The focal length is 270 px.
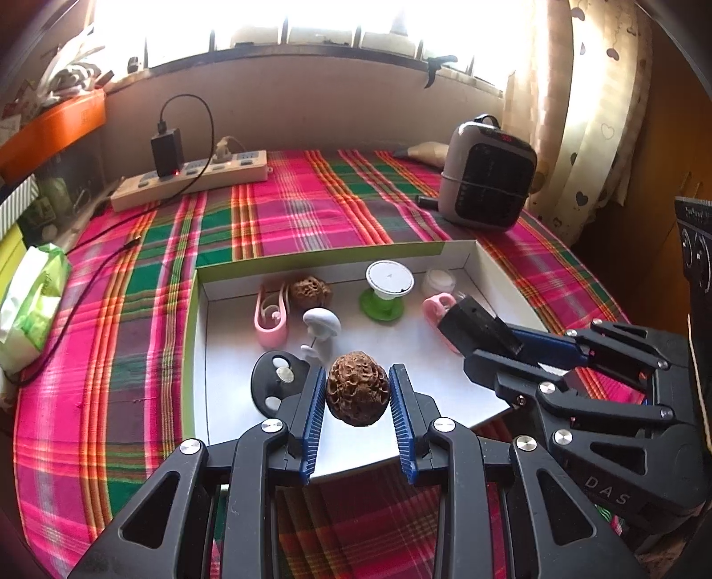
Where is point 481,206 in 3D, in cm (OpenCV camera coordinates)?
(15.1, -11.5, 29.0)

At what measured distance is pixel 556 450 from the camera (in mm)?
63

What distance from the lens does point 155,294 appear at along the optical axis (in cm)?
19.2

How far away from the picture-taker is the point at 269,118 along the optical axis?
0.412m

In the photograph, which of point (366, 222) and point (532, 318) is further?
point (366, 222)

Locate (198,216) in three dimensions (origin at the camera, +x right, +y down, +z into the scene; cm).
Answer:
(-18.5, -10.1, 27.4)

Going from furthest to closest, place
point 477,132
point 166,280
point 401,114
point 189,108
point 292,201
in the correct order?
point 401,114 > point 189,108 > point 292,201 > point 477,132 > point 166,280

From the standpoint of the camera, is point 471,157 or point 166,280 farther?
point 471,157

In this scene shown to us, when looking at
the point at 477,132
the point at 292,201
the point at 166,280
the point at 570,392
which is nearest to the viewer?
the point at 570,392

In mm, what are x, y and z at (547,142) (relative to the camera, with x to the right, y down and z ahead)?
(354, -296, 348)

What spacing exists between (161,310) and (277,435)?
0.177m

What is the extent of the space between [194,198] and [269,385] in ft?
0.997

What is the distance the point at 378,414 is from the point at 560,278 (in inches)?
12.87

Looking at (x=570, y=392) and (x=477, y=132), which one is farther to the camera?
(x=477, y=132)

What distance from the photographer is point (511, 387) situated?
104 millimetres

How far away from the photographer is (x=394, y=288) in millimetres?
182

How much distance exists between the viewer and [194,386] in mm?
130

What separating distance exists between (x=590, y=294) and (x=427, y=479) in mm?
378

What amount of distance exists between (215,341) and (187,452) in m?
0.123

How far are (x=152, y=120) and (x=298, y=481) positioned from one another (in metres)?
0.592

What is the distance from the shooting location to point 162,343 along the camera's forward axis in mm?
166

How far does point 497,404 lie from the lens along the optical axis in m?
0.165

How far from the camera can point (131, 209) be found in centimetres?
28.3
